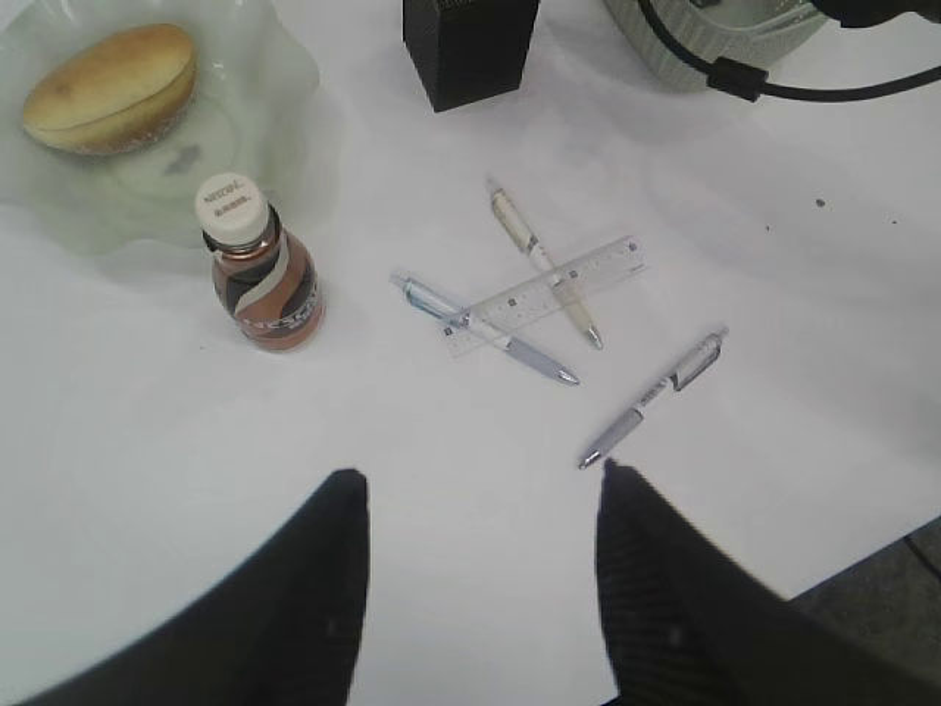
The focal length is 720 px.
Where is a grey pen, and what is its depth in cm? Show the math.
Pixel: (422, 297)
Opposite edges: (391, 279), (575, 384)
Apparent size = sqrt((575 - 391)^2 + (384 - 279)^2) = 212 px
Physical size: about 14.8 cm
Distance from the camera = focal length * physical size / apparent size = 720 * 14.8 / 212 = 50.3 cm
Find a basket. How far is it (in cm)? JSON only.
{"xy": [756, 33], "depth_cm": 49.7}
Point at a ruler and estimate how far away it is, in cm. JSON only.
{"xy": [585, 275], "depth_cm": 52.3}
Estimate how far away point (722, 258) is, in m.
0.539
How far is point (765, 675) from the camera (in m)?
0.065
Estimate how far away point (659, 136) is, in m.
0.566
